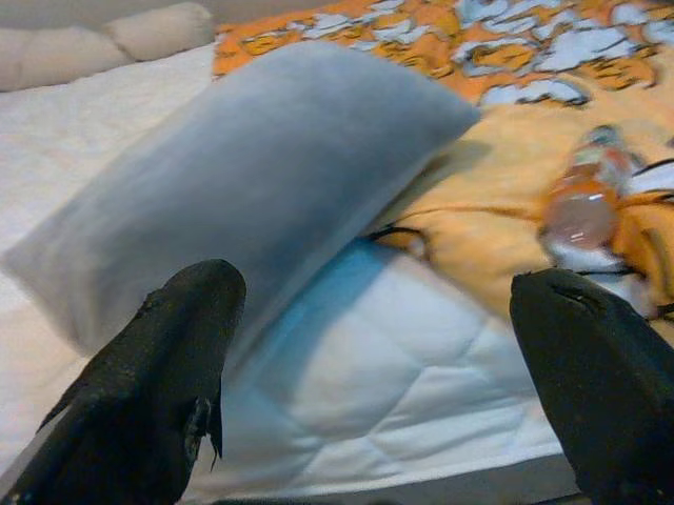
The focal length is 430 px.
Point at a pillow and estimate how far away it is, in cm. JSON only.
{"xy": [263, 176], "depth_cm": 31.7}
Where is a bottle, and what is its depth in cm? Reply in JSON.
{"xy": [581, 204], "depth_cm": 34.2}
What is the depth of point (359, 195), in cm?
36.4
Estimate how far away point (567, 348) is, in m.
0.079
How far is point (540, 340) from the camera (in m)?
0.089
